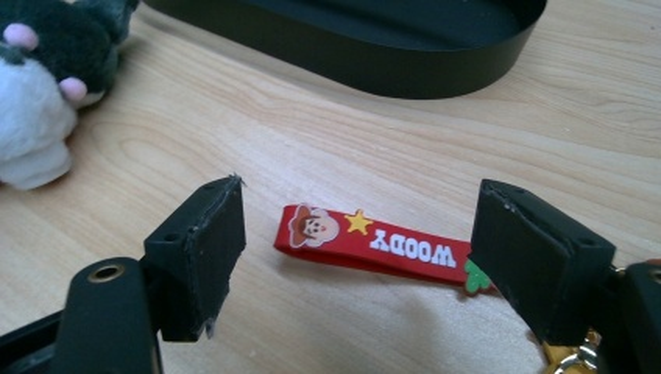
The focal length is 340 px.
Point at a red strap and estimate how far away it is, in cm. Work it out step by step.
Pixel: (326, 237)
Edge pixels: (381, 271), (390, 225)
Apparent size = sqrt((390 - 381)**2 + (271 - 225)**2) = 47 px
True size ~ 1.8 cm
Distance = focal length * true size / apparent size = 340 * 1.8 / 47 = 13.0 cm
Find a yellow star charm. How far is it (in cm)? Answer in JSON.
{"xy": [359, 222], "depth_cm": 12.5}
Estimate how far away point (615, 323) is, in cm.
6.2
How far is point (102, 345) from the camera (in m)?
0.047
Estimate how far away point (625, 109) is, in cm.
18.0
